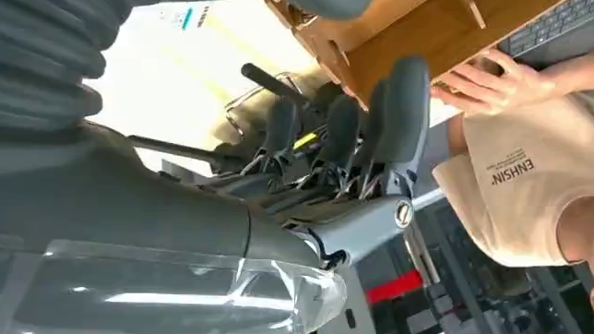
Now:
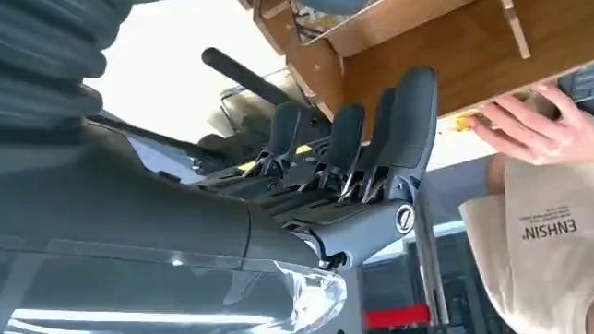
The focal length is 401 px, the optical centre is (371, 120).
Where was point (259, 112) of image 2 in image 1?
[257, 117]
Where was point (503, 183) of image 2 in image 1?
[464, 142]
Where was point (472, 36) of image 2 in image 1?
[441, 20]
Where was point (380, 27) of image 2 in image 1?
[371, 25]
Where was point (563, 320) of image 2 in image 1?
[539, 242]
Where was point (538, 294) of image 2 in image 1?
[514, 227]
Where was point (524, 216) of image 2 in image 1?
[489, 165]
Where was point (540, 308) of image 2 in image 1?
[518, 238]
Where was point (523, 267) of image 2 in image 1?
[497, 208]
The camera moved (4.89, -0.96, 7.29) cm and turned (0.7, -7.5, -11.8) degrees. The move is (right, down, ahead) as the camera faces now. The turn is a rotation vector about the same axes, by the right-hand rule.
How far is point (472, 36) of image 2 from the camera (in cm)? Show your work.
Same point in image 1: (441, 20)
Lens distortion: small
With the camera's turn undone = (441, 20) rotated by (-0.7, 7.5, 11.8) degrees = (515, 44)
Parallax in x = 515 - 472 = 43 px
Pixels from centre = 515 - 371 = 144 px
Depth = (focal length * move right - pixels from centre * move ahead) / parallax = (401 * 4.89 - 144 * 7.29) / 43 = (1960.89 - 1049.76) / 43 = 911.13 / 43 = 21.2 cm
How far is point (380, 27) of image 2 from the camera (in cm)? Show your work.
Same point in image 1: (371, 25)
Lens distortion: small
With the camera's turn undone = (371, 25) rotated by (-0.7, 7.5, 11.8) degrees = (443, 36)
Parallax in x = 443 - 380 = 63 px
Pixels from centre = 443 - 371 = 72 px
Depth = (focal length * move right - pixels from centre * move ahead) / parallax = (401 * 4.89 - 72 * 7.29) / 63 = (1960.89 - 524.88) / 63 = 1436.01 / 63 = 22.8 cm
